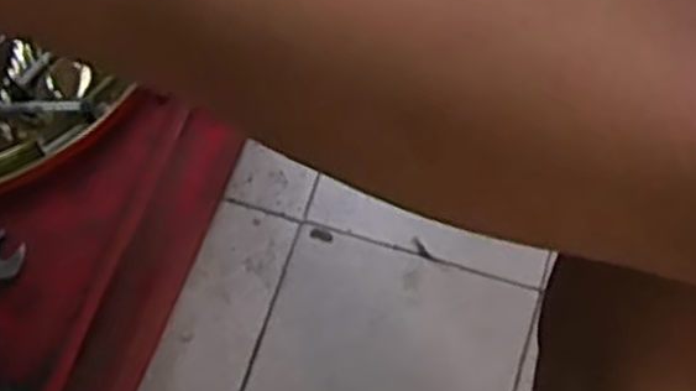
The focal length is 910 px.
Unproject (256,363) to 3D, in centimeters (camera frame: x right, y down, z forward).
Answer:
(-7.2, 13.2, 72.2)

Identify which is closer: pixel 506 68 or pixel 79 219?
pixel 506 68

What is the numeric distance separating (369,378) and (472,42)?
0.57 meters

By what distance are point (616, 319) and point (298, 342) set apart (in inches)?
21.10

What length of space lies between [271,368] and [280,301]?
0.06m

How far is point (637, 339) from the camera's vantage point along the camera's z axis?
0.19m

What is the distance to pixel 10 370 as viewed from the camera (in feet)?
1.30

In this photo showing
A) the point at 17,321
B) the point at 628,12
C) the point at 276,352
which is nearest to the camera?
the point at 628,12

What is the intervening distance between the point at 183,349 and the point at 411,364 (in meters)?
0.18

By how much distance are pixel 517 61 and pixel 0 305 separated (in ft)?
1.02

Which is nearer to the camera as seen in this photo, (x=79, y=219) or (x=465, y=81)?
(x=465, y=81)

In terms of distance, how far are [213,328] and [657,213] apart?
60.7 centimetres

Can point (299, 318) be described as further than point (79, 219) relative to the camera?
Yes

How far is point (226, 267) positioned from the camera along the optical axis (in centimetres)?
75.7

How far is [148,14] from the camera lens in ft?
0.63

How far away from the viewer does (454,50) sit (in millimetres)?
166

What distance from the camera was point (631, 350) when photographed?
194mm

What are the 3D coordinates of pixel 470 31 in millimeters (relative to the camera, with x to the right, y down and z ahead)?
(22, -30, 166)

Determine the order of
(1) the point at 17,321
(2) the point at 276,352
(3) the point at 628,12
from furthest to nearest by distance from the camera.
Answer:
(2) the point at 276,352, (1) the point at 17,321, (3) the point at 628,12

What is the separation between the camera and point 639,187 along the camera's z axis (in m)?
0.16

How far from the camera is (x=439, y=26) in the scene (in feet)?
0.55

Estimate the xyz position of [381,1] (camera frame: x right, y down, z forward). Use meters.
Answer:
(0.006, -0.037, 0.173)

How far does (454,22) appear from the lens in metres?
0.17
